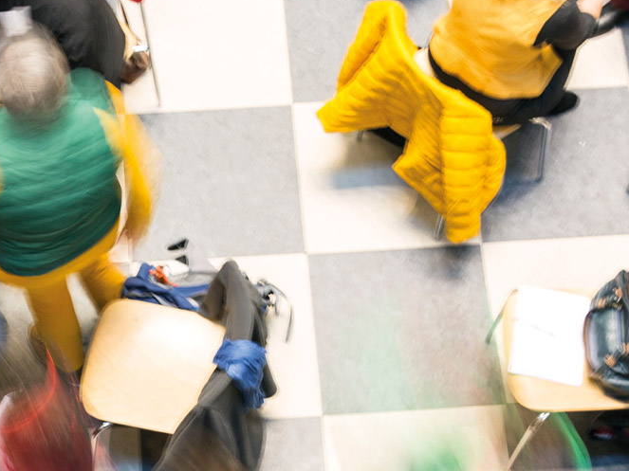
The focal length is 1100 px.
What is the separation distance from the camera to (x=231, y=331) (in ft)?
9.63

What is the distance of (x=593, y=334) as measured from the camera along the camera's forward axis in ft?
11.0

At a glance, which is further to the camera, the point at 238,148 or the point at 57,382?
the point at 238,148

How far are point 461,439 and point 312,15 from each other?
184 cm

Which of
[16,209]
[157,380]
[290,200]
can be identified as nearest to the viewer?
[16,209]

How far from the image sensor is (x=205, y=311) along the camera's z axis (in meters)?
3.34

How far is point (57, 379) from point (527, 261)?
186 cm

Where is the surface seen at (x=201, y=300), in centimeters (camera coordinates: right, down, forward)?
(-37, 21, 352)

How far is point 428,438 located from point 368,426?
0.21m

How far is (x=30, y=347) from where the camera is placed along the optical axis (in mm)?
2943

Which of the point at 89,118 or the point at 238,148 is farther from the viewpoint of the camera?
the point at 238,148

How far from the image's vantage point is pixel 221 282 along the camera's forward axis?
3.17 metres

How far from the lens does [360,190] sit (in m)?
4.08

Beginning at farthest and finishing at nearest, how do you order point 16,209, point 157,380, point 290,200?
point 290,200, point 157,380, point 16,209

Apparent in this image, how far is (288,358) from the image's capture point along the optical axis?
3.76 m

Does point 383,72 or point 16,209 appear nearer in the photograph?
point 16,209

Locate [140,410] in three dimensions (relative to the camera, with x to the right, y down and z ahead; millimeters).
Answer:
(-501, 506, 3122)

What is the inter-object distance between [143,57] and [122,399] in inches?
60.8

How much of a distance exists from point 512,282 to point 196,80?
4.62 feet

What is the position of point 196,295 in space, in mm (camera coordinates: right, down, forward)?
(-390, 197, 3588)

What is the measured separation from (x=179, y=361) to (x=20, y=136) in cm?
92

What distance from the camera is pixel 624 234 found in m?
4.07

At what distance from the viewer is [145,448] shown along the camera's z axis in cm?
359
